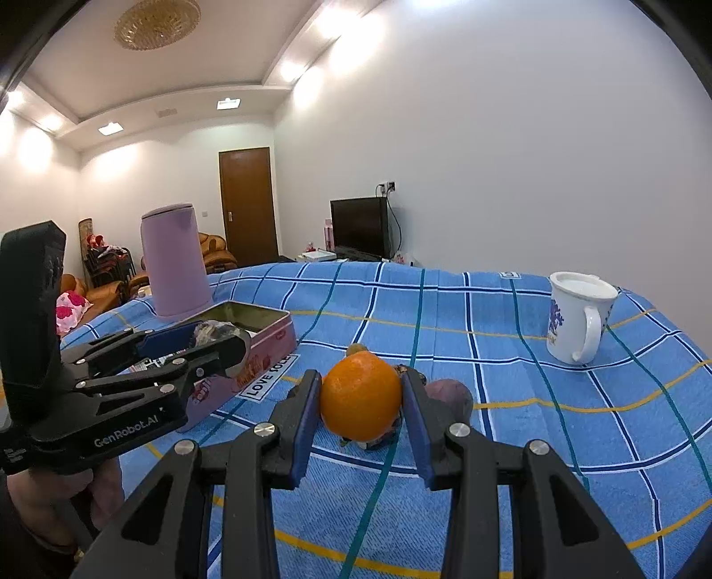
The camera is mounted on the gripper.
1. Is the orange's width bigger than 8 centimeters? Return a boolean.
false
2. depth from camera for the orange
approx. 10.6 centimeters
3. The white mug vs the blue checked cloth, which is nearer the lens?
the white mug
